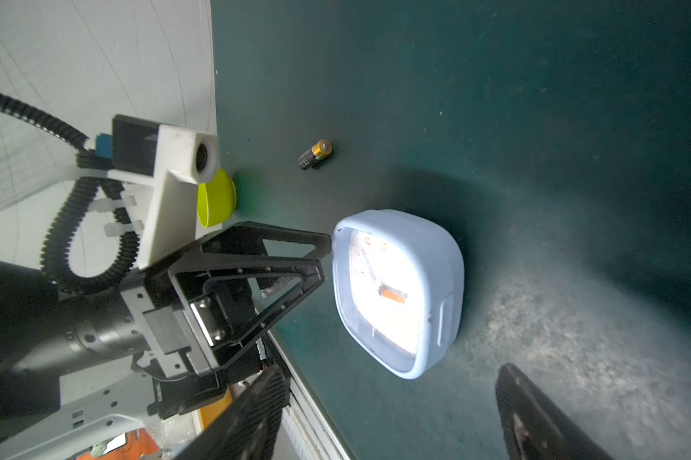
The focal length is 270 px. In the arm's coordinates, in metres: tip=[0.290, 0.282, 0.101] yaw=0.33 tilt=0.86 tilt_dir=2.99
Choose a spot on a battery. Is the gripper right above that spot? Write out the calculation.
Battery: pixel (316, 154)
Where the gripper would land: (495, 312)
Error right in the picture ~ -0.172 m
Error up in the picture ~ 0.103 m
Picture right, in the arm's axes = (cos(yaw), sin(yaw)) = (cos(0.33), sin(0.33)) = (0.946, 0.324)
Picture up, in the arm's axes = (-sin(yaw), cos(yaw)) = (-0.324, 0.946)
Move = error right * picture right + error up * picture up = -0.172 * (0.946, 0.324) + 0.103 * (-0.324, 0.946) = (-0.196, 0.042) m
New position = tip + move = (0.290, 0.282) + (-0.196, 0.042) = (0.094, 0.324) m
Distance to move = sqrt((-0.196)**2 + 0.042**2) = 0.200 m
Lined up (within 0.02 m)? 0.200 >= 0.02, so no
